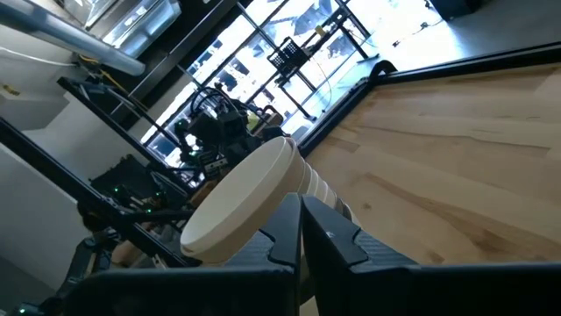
Guess how far the point at (331, 152) is from the lens. Report lengths in metres. Just the number.
0.67
Is the point at (404, 28) more in the foreground than the point at (32, 204)?
no
Which is closest to the camera between the point at (538, 244) and the point at (50, 215)?
point at (538, 244)
How far off is the point at (53, 99) from whoever took this picture (metres)? Just the number.
4.33
